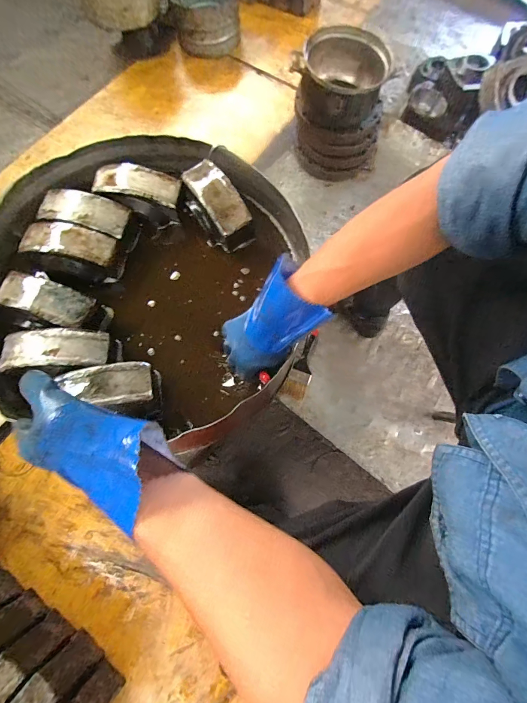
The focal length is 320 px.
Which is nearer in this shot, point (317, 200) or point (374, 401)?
point (374, 401)

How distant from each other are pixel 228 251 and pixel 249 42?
1.35m

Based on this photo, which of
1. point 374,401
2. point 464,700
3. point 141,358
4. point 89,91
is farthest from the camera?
point 89,91

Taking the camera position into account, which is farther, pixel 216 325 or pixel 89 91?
pixel 89 91

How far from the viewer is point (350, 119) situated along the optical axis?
918 mm

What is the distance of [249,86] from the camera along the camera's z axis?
1200mm

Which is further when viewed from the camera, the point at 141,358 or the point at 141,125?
the point at 141,125

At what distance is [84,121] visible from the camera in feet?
3.93

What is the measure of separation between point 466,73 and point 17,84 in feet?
5.53

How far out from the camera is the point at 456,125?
120.5cm

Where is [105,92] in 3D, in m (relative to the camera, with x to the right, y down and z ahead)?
(-0.626, -1.024, 1.261)

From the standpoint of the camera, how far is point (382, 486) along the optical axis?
787mm

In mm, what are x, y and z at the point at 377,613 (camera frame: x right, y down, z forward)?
(78, 179, 218)

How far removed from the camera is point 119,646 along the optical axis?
2.389 ft

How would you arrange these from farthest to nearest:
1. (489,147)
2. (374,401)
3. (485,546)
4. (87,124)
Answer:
(87,124)
(374,401)
(489,147)
(485,546)

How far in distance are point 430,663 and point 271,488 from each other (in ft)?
2.07

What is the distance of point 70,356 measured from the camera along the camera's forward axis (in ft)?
1.58

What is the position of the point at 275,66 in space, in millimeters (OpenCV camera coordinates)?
(49, -1183, 1322)

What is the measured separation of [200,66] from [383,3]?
0.93 metres

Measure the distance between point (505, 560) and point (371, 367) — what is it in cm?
70.4

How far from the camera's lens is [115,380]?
0.47m

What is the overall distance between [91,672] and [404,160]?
1612 millimetres

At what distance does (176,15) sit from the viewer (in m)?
1.27
